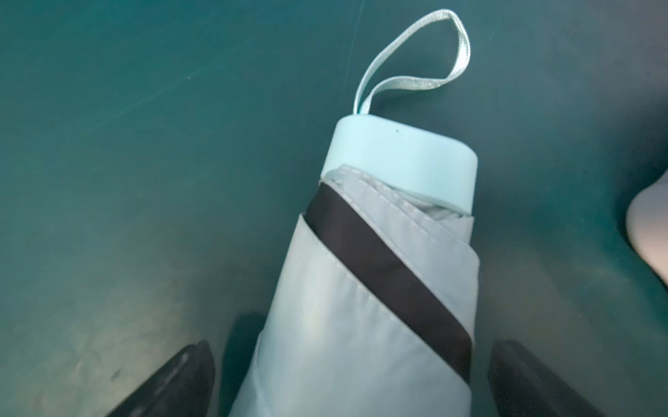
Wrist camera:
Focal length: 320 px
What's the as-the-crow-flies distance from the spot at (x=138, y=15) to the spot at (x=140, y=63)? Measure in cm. 2.2 cm
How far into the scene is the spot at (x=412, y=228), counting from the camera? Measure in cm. 9.0 cm
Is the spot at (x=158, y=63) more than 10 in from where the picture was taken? no
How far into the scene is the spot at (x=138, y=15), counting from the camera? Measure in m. 0.130 m
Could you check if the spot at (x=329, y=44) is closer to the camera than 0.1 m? no
